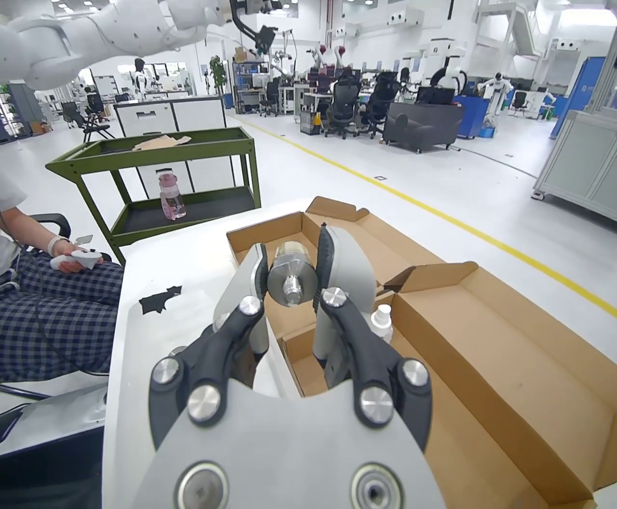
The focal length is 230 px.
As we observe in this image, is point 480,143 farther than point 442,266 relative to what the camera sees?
Yes

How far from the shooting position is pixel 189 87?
18.356 feet

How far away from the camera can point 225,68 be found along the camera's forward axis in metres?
5.55

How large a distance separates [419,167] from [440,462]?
10.303 ft

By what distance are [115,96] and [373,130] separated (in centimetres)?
551.6

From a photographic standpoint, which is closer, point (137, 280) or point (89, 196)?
point (137, 280)

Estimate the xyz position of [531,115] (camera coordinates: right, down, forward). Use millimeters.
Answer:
(5242, -2879, 4604)

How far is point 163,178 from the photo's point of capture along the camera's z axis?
41.87 inches

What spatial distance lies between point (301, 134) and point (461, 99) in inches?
107.73

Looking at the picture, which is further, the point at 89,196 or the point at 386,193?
the point at 386,193

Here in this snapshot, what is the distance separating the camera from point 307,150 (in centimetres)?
348.2

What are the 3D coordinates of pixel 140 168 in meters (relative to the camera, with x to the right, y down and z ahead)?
(-1.286, -0.619, 1.839)

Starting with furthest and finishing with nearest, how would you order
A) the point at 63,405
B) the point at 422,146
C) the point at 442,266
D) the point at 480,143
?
the point at 480,143
the point at 422,146
the point at 63,405
the point at 442,266

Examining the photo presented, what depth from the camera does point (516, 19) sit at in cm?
297.2

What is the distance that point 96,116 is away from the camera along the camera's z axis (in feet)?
14.34

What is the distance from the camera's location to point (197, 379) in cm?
6.3

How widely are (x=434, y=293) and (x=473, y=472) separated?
0.26 meters

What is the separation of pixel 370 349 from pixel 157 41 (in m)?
0.70

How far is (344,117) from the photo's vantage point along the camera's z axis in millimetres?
4053

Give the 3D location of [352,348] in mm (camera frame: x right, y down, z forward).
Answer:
(17, 33, 73)

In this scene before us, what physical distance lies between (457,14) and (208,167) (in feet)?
15.84

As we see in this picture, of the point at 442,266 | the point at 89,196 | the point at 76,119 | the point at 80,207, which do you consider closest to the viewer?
the point at 442,266

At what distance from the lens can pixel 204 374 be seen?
6.4 centimetres
